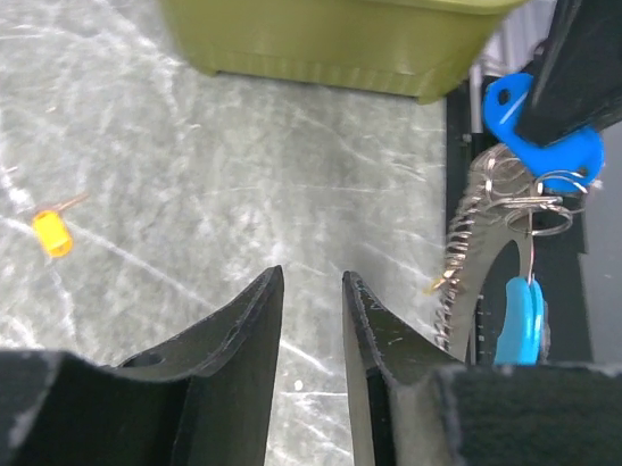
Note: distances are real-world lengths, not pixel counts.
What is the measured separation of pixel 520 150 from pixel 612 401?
13.4 cm

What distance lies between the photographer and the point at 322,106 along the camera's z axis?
51.1cm

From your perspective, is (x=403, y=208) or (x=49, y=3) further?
(x=49, y=3)

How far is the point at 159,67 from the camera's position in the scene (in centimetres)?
51.3

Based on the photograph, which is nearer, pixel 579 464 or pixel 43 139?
pixel 579 464

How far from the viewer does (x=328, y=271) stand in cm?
44.4

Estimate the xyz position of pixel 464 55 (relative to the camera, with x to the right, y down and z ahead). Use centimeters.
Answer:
(15.4, -17.9, 43.6)

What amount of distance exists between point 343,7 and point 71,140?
31.2 cm

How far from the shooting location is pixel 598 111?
0.411 ft

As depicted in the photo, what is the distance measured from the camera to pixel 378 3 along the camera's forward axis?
14.50 inches

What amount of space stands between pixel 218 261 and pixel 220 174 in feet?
0.314

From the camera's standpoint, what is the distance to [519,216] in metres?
0.160

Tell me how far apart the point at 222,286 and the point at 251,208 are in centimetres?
8.6

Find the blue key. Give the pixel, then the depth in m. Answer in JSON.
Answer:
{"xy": [548, 158], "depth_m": 0.142}

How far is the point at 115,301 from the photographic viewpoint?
1.378 ft

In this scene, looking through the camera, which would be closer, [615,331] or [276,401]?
[276,401]

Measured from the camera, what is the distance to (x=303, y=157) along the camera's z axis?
48.6 cm

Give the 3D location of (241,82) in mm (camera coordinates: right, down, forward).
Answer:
(-80, -174, 513)
